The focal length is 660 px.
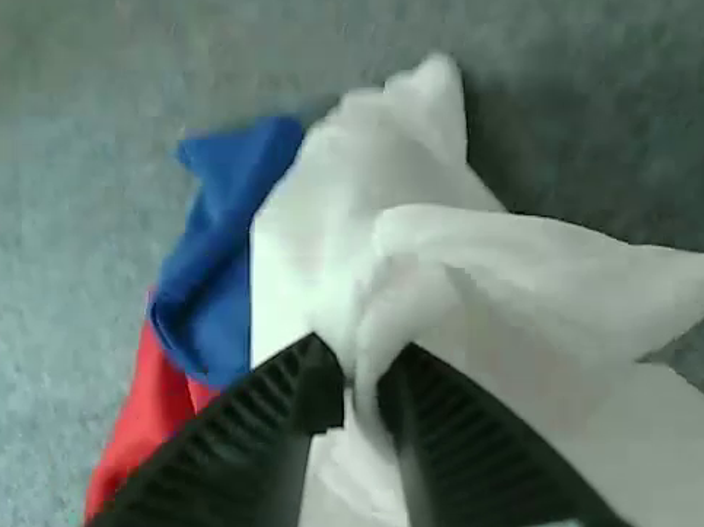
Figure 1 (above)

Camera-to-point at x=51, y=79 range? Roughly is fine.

about 18 inches

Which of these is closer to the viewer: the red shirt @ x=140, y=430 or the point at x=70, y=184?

the red shirt @ x=140, y=430

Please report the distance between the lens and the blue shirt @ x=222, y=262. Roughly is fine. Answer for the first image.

about 11 inches

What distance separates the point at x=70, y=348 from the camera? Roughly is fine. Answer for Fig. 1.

about 17 inches

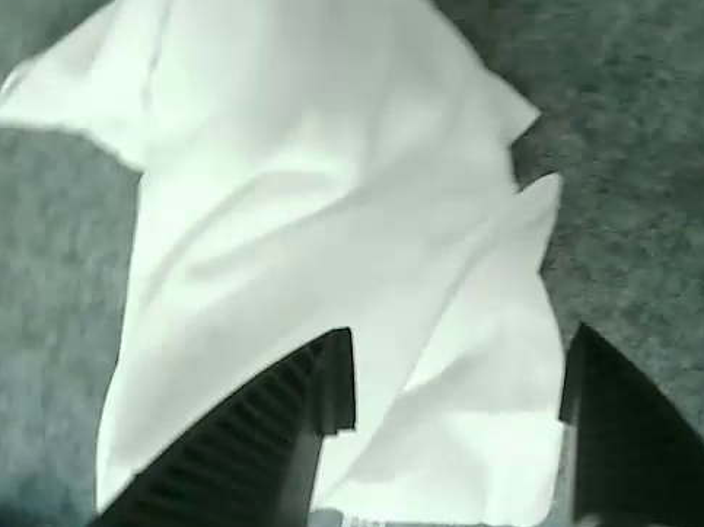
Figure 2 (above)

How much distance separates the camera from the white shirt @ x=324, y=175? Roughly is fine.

about 8 inches

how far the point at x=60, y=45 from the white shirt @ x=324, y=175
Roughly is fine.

about 4 inches

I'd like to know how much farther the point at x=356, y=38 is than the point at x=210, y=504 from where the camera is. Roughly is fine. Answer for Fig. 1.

about 10 inches

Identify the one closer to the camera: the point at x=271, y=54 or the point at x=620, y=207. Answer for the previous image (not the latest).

the point at x=620, y=207

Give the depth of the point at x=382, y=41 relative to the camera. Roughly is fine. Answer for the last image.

about 7 inches

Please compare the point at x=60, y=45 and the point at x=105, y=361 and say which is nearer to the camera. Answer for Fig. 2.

the point at x=60, y=45

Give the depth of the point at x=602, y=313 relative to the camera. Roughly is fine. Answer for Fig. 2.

about 8 inches

